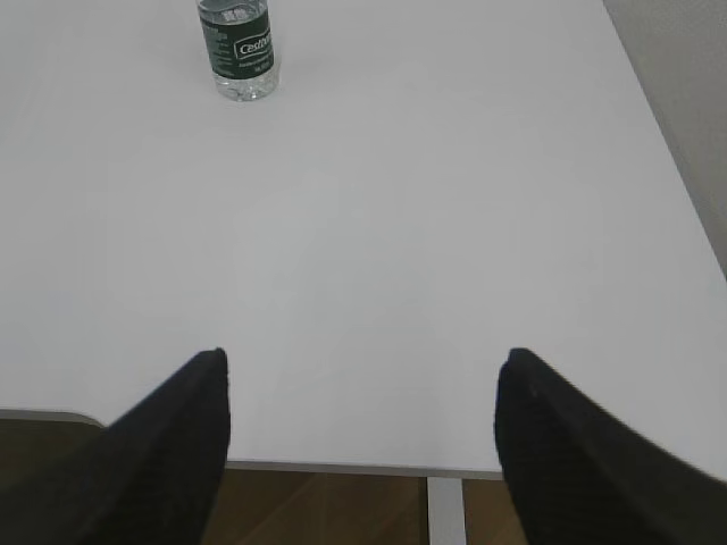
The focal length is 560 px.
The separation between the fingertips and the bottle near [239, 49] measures 436 millimeters.
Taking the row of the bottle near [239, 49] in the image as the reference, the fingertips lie below it.
